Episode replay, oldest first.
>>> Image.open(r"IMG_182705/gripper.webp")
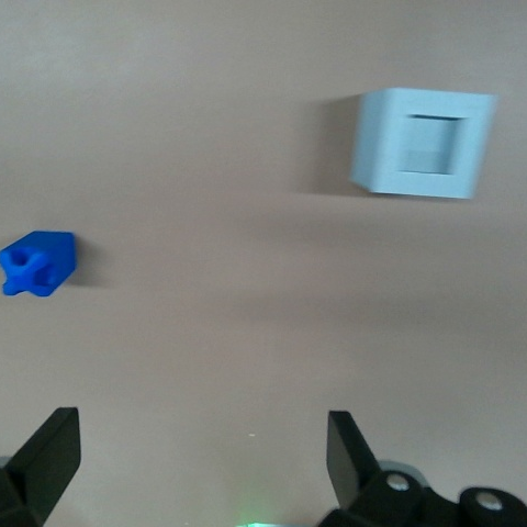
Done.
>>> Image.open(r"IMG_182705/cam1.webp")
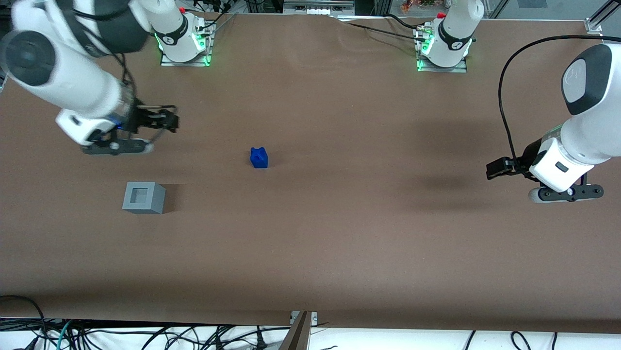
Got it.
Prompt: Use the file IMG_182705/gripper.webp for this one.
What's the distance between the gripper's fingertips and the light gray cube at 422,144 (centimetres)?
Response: Approximately 33 centimeters

